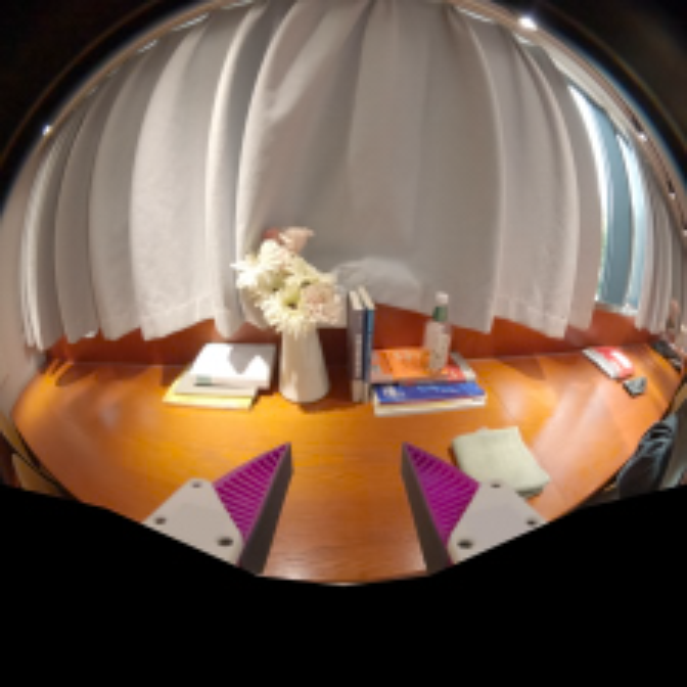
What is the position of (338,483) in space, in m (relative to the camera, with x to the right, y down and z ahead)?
(-0.009, 0.255, 0.442)

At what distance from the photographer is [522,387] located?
663 millimetres

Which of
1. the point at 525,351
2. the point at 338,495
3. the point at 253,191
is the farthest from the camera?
the point at 525,351

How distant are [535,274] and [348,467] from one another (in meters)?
0.72

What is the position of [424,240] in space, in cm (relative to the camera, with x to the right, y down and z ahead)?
(21.4, -27.1, 65.5)

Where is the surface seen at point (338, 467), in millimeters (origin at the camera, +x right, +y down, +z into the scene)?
(-10, 238, 473)

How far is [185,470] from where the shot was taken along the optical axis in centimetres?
43.4

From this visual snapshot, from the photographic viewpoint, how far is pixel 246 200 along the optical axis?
45.8cm

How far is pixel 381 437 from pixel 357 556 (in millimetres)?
273

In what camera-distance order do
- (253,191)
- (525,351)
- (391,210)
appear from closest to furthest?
1. (253,191)
2. (391,210)
3. (525,351)

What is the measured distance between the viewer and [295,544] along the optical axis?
326 millimetres

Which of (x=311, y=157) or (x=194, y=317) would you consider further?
(x=194, y=317)

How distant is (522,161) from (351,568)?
1.05 metres

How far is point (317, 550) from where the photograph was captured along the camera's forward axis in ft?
1.04

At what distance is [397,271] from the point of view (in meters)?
0.69

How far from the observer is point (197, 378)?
63.9 centimetres

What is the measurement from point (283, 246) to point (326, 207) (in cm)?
18.2

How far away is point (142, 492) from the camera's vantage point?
14.05 inches

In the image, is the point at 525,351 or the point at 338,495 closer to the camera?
the point at 338,495

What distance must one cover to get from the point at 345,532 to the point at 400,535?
3.50 inches

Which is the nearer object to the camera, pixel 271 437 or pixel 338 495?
pixel 338 495

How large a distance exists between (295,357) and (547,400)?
718 millimetres

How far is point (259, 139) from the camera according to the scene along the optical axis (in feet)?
1.29
